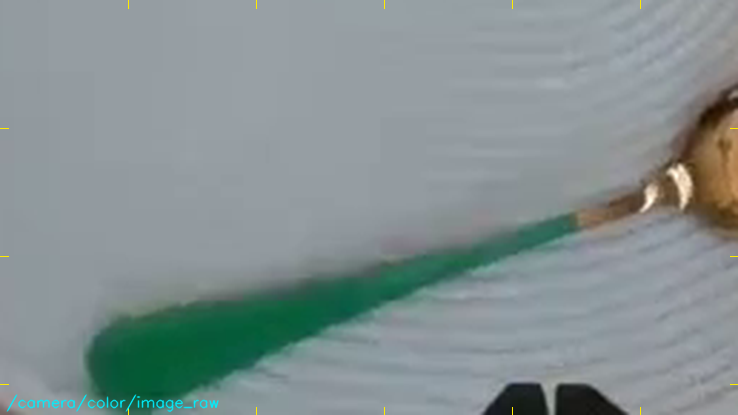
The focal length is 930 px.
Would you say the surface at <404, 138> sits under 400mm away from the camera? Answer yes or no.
Yes
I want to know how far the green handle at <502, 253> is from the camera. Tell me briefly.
The green handle at <502, 253> lies at roughly 211mm from the camera.
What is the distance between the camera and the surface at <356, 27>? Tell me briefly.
Along the camera's viewing axis, the surface at <356, 27> is 212mm out.
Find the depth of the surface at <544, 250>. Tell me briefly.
The depth of the surface at <544, 250> is 215mm.
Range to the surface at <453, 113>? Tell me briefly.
The distance between the lens and the surface at <453, 113> is 214mm.
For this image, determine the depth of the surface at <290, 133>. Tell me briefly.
The range from the camera to the surface at <290, 133> is 208mm.
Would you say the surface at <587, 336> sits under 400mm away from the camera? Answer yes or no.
Yes
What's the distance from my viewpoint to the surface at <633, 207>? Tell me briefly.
The estimated depth of the surface at <633, 207> from the camera is 216mm.
